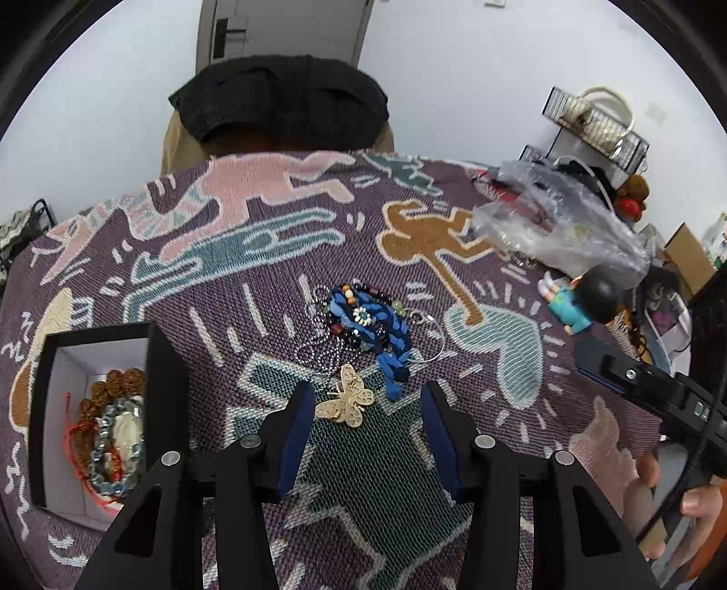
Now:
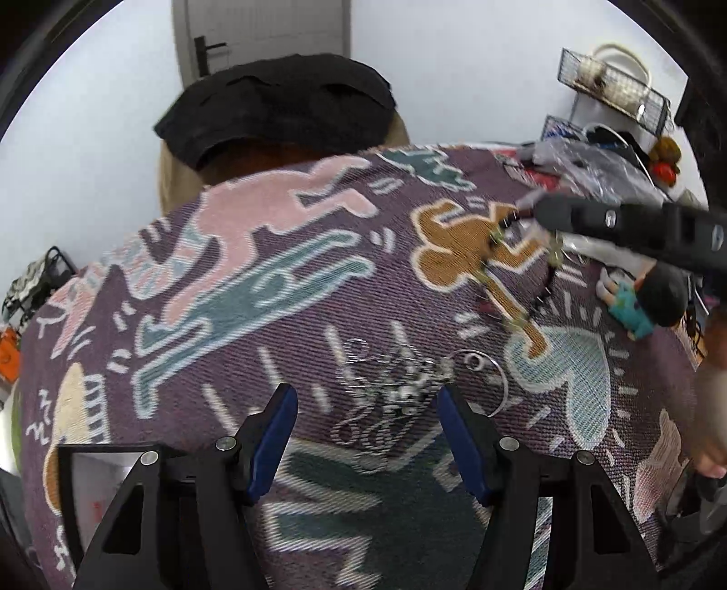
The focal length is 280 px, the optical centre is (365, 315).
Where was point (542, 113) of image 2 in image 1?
[522, 143]
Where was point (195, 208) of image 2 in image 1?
[201, 173]
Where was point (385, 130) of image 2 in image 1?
[374, 136]
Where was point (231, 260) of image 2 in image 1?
[225, 218]
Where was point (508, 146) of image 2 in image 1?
[484, 167]
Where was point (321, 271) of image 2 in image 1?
[301, 235]
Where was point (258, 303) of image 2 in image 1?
[246, 252]
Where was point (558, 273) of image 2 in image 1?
[503, 269]
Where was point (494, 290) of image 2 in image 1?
[442, 271]
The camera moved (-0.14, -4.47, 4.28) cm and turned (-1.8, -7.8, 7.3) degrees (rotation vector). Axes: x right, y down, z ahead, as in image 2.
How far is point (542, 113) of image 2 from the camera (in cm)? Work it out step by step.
Same point in image 1: (522, 143)
Lens distortion: too large to triangulate
Estimated depth ≈ 52.6 cm
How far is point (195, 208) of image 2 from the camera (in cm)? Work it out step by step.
Same point in image 1: (201, 173)
Lens distortion: too large to triangulate
Estimated depth ≈ 25.2 cm
